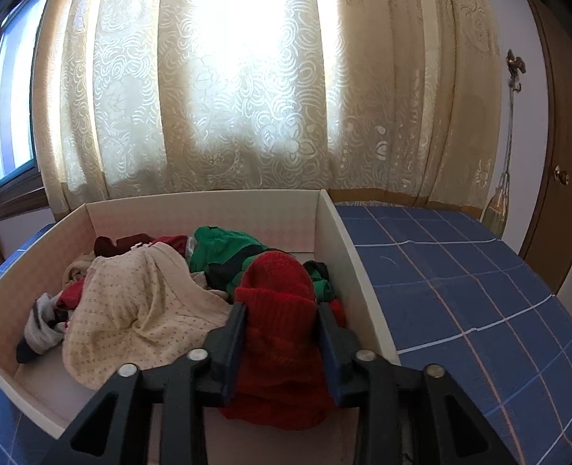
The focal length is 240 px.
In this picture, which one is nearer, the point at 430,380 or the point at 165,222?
the point at 430,380

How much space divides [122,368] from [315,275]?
6.29 inches

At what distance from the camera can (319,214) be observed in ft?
0.90

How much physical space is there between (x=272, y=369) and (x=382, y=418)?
0.196ft

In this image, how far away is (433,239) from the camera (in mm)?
353

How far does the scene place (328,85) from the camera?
34.2cm

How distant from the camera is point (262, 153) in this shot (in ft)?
1.34

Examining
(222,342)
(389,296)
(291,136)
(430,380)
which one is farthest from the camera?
(291,136)

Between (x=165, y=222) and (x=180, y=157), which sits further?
(x=180, y=157)

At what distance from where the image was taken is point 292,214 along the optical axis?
11.51 inches

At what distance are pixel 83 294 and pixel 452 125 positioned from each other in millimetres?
588

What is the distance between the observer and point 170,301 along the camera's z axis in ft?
0.46

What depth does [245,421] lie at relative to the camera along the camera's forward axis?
0.12 meters

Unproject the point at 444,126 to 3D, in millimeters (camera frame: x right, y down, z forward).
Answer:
(312, -214, 361)

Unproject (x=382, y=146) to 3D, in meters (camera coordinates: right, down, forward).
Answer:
(0.175, -0.159, 0.393)

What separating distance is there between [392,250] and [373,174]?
0.562 ft

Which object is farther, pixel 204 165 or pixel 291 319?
pixel 204 165

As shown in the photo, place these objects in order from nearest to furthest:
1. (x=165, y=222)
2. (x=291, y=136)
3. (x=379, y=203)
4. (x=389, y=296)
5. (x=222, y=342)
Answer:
1. (x=222, y=342)
2. (x=389, y=296)
3. (x=165, y=222)
4. (x=291, y=136)
5. (x=379, y=203)

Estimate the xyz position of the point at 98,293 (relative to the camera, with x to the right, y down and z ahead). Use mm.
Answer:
(-125, 38, 119)

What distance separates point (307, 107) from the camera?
1.166ft

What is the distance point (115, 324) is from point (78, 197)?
1.739 ft

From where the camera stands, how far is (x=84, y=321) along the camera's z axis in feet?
0.34

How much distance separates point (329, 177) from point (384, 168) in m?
0.11
